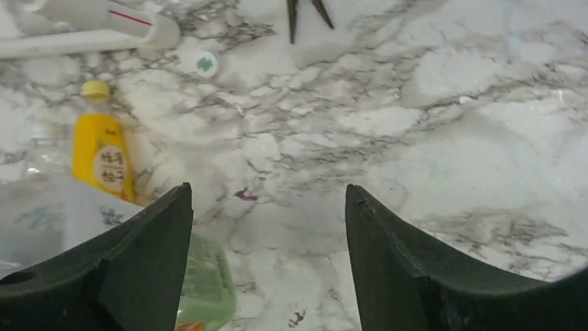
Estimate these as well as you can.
1. Distance of the white pipe near (92, 39) from the gripper fingertips?
0.443 metres
2. how much to nudge the hand left or right for the yellow bottle
0.194 metres to the left
3. Tell me which way, left or right, the TCP should go for the yellow cap.
Left
4. For this image, determine the depth of the yellow cap.
0.499 metres
